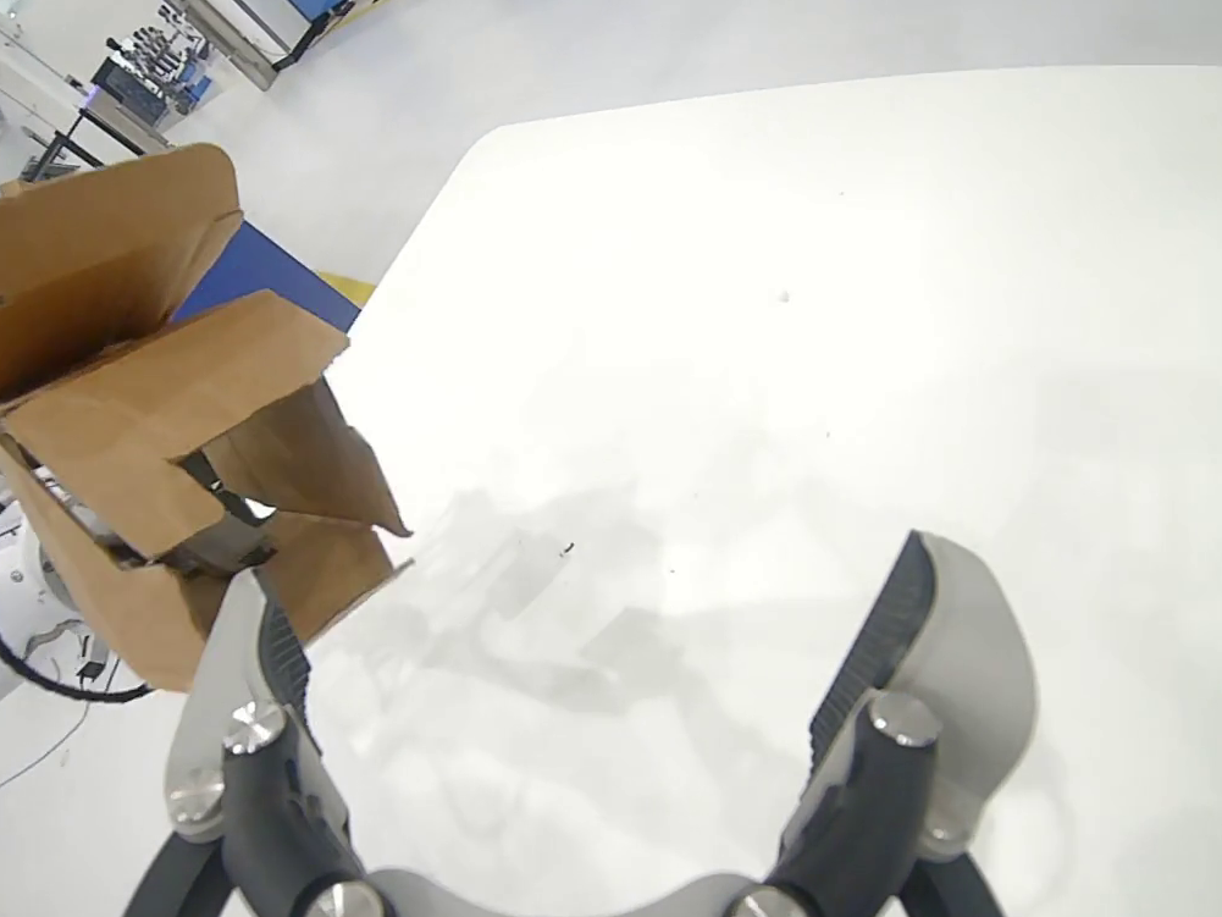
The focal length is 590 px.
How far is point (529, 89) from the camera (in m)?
2.28
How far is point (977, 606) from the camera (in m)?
0.08
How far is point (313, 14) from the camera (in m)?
4.56
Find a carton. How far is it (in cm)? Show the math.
Position in the image: (139, 412)
Opposite edges: (7, 477), (345, 339)
Size in pixels = √((345 − 7)² + (477 − 339)²) = 365 px
Real size ≈ 9.1 cm
Distance from the camera = focal length × real size / size in pixels = 590 × 9.1 / 365 = 14.7 cm
